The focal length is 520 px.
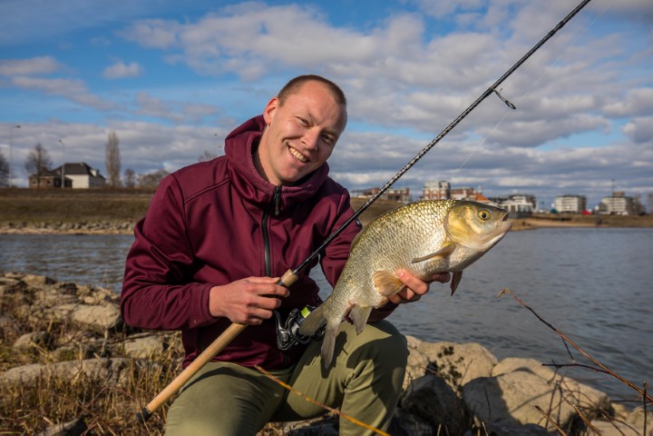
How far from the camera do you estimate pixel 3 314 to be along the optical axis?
22.3ft

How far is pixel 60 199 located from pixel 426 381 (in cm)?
5338

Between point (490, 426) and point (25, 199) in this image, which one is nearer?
point (490, 426)

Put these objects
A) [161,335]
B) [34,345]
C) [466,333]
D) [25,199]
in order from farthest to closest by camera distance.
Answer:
[25,199] > [466,333] > [161,335] > [34,345]

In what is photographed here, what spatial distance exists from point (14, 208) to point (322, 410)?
51.3m

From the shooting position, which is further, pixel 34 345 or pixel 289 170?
pixel 34 345

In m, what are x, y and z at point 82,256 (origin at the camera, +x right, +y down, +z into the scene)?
(-9.56, 1.51, 20.30)

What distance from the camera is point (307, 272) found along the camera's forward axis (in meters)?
3.26

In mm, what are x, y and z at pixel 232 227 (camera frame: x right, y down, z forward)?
(-543, 55, 2990)

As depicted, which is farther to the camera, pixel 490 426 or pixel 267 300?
pixel 490 426

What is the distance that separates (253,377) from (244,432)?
38cm

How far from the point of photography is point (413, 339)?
6242mm

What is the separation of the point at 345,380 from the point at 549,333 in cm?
709

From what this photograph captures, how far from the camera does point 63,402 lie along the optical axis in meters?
3.75

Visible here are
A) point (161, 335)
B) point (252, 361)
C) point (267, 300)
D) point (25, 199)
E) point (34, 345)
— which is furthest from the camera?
point (25, 199)

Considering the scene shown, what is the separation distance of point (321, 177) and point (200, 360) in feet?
4.28

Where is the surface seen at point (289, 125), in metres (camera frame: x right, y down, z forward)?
(-0.22, -0.56, 3.12)

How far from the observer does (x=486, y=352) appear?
5652 millimetres

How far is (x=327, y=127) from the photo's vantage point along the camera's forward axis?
3.18m

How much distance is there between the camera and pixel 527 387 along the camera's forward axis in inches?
176

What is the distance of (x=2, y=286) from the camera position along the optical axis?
350 inches

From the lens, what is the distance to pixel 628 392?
20.0 ft

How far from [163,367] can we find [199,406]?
2.51 m
